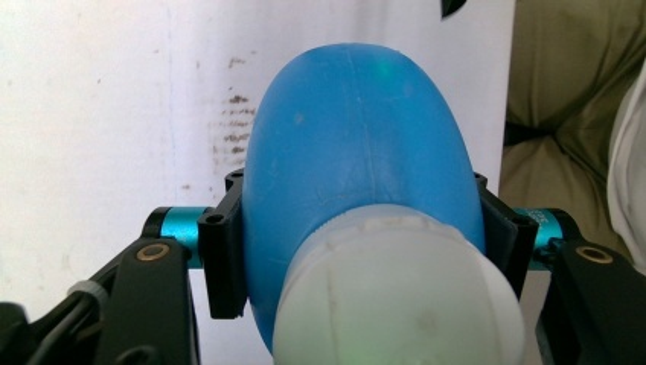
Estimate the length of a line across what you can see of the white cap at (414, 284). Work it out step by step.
Real size ≈ 4.0 cm
Edge pixels: (285, 284), (506, 284)
Size in the image = 506 - 285 = 221 px
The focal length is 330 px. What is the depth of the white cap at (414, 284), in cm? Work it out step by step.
Distance = focal length * real size / size in the image = 330 * 4.0 / 221 = 6.0 cm
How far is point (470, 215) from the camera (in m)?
0.085
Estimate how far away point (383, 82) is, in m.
0.089
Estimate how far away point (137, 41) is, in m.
0.292
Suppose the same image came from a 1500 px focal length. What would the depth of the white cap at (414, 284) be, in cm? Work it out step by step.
Distance = focal length * real size / size in the image = 1500 * 4.0 / 221 = 27.1 cm
